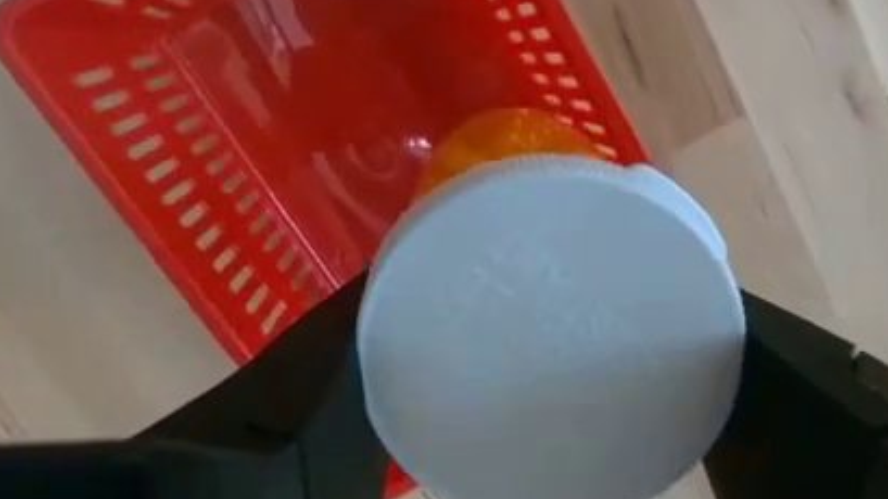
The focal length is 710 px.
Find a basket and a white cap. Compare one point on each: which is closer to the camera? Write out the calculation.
Basket: pixel (252, 50), depth ≈ 20.9 cm
White cap: pixel (550, 335), depth ≈ 7.7 cm
Compare the depths: 7.7 < 20.9
Closer to the camera: white cap
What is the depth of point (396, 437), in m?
0.079
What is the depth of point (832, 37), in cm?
22.2
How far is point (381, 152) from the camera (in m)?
0.219
